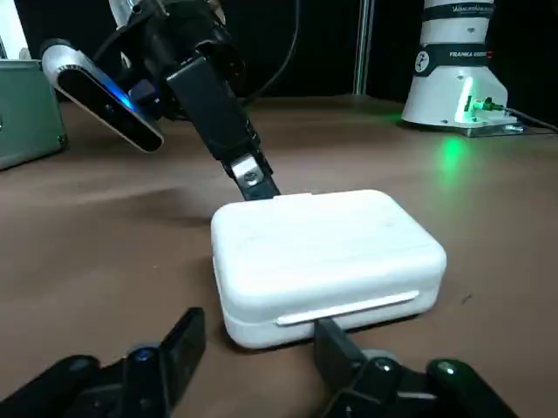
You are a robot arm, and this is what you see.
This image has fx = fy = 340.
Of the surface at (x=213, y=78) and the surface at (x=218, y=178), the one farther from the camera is the surface at (x=218, y=178).
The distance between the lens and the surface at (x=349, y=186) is 35.6 centimeters.
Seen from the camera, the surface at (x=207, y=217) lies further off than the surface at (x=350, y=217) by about 10.6 centimeters.
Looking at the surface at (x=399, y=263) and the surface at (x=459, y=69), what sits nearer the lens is the surface at (x=399, y=263).
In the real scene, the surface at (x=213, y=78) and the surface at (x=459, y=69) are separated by 55.2 centimeters, point to point.
